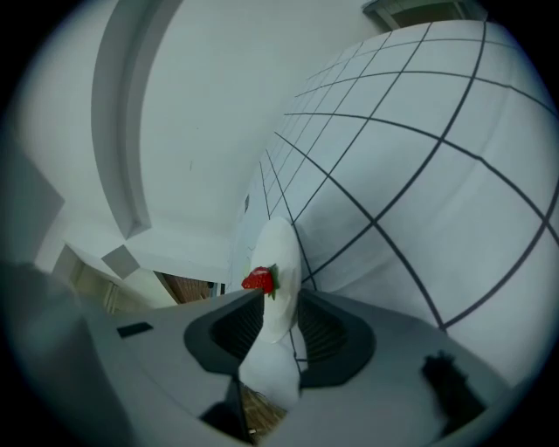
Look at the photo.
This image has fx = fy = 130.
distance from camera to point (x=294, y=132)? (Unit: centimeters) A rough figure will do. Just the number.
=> 23
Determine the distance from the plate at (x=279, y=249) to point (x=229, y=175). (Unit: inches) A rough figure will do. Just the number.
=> 21
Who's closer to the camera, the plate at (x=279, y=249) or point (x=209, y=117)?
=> plate at (x=279, y=249)
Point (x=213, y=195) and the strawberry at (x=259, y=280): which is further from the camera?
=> point (x=213, y=195)
